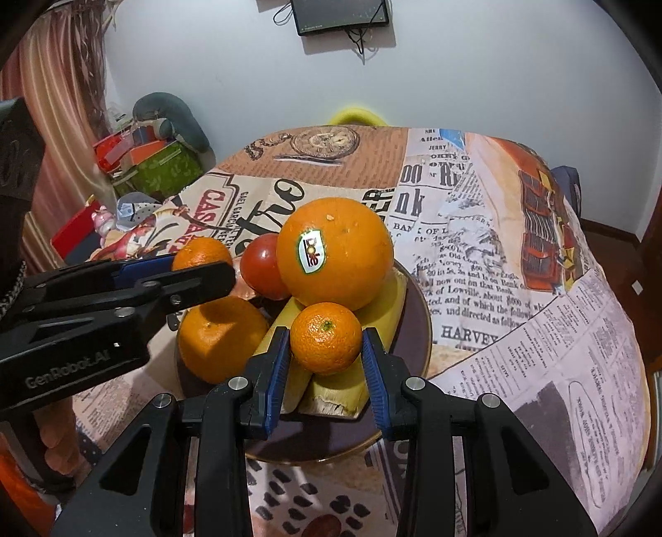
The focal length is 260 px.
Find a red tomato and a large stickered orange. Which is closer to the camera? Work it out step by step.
Red tomato: at (258, 267), depth ~ 16.5 cm
Large stickered orange: at (334, 248), depth ~ 12.0 cm
Depths: 12.0 < 16.5
Answer: large stickered orange
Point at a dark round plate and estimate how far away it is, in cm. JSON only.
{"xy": [300, 439], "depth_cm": 13.0}
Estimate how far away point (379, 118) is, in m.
1.000
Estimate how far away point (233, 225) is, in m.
0.325
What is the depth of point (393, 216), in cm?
27.7
